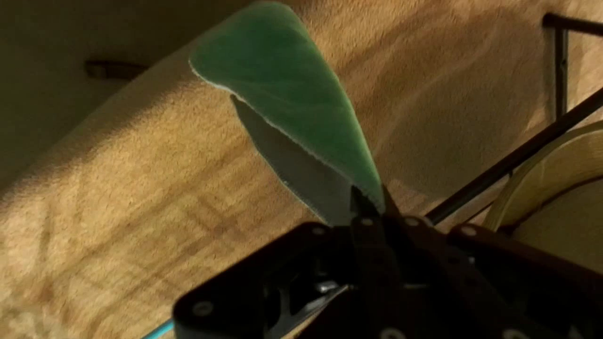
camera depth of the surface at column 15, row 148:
102 centimetres
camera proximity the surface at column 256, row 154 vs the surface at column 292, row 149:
the surface at column 292, row 149
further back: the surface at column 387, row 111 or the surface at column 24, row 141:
the surface at column 24, row 141
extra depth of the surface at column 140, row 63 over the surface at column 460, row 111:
52 centimetres
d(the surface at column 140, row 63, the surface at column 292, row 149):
99 centimetres
